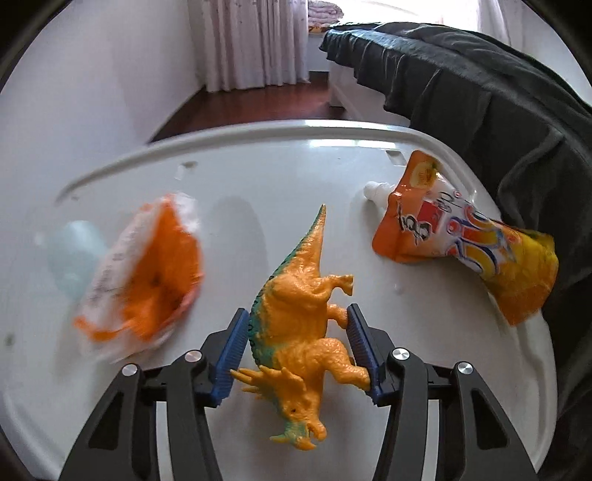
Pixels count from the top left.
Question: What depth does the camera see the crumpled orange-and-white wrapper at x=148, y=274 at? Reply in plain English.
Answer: Maybe 0.112 metres.

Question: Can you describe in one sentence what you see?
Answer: An orange toy dinosaur lies between my gripper's fingers on a white table, with colourful packets on either side and dark fabric to the right.

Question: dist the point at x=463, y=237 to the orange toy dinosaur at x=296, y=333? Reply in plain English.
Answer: They're about 0.109 metres apart.

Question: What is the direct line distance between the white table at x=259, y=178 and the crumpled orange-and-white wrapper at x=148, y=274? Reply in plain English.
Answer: Around 0.130 metres, point to point.

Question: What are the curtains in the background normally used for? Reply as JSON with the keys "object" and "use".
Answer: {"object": "curtains", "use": "covering a window to block light and give privacy"}

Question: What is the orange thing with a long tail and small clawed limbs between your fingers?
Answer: A toy dinosaur

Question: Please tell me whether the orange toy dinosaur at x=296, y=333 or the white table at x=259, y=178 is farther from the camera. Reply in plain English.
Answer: The white table is deeper.

